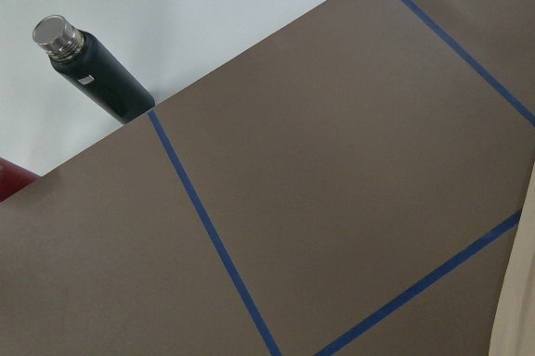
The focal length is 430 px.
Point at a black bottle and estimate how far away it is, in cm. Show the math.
Pixel: (77, 55)
Opposite edges: (78, 87), (107, 51)
Size in the image = √((107 − 78)² + (87 − 51)²) = 46 px
Physical size ≈ 6.6 cm
Depth = focal length × physical size ÷ size in the image = 430 × 6.6 ÷ 46 = 61.7 cm
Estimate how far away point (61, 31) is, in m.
0.561
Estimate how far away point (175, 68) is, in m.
0.790
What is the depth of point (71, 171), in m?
0.613
